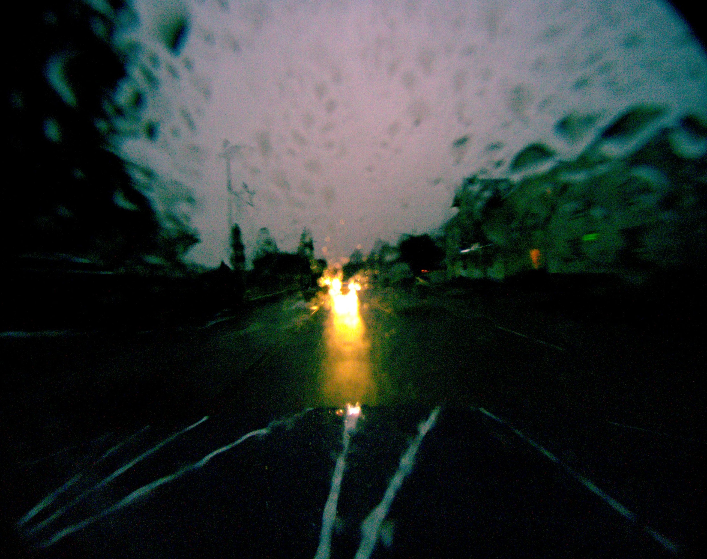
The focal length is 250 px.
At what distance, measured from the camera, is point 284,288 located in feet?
79.8

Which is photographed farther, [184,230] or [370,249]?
[370,249]

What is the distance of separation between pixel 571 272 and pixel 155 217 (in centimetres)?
2310

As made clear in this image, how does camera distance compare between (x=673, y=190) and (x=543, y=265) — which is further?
(x=543, y=265)

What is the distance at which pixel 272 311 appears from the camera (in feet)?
45.2

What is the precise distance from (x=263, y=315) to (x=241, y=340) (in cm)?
519

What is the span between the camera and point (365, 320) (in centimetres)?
1031

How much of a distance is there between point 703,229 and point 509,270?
13.0 meters

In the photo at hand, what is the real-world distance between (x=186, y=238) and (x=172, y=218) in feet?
22.3

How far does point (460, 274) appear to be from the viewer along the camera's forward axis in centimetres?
3316

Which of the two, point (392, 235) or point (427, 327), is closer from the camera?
point (427, 327)

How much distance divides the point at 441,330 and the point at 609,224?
1561 centimetres

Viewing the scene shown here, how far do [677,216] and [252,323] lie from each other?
20.6 m

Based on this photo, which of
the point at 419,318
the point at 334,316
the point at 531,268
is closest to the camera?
the point at 419,318

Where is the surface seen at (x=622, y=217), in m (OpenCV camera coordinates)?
(15.57, -3.77, 14.45)

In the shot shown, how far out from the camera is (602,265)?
51.1ft

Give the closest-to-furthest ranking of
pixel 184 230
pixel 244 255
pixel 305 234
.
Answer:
pixel 184 230 → pixel 244 255 → pixel 305 234

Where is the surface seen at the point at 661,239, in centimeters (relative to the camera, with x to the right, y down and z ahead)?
(1583, -220, 1283)

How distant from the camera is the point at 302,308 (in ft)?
48.8

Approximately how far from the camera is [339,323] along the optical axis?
959 centimetres

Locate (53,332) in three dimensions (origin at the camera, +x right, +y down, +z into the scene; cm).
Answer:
(-1192, 200, 983)

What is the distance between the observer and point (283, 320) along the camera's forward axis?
10516 mm

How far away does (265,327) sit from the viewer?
9.15 meters
